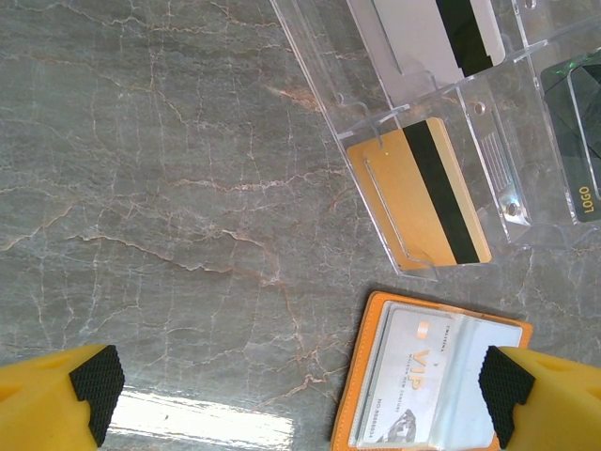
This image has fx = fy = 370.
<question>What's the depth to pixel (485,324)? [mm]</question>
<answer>264 mm.</answer>
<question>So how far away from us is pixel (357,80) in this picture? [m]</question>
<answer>0.215 m.</answer>
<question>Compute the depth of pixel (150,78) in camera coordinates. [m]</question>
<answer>0.171 m.</answer>
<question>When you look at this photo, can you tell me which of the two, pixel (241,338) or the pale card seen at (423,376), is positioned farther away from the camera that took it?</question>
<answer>The pale card seen at (423,376).</answer>
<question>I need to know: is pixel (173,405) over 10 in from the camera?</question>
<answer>No.</answer>
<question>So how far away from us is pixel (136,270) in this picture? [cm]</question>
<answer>17.7 cm.</answer>
